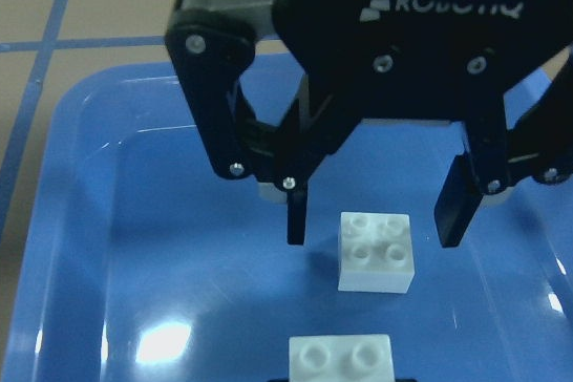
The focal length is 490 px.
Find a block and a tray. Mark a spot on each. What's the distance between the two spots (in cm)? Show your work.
Block: at (374, 239), depth ≈ 22.0 cm
Tray: at (164, 296), depth ≈ 22.7 cm
Offset across the image ≈ 10.0 cm
Depth offset = 22.7 − 22.0 = 0.7 cm
Total distance = √(offset across the image² + depth offset²) = √(10.0² + 0.7²) = 10.0 cm
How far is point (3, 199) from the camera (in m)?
0.258
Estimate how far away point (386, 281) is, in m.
0.220
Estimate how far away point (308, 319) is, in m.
0.222
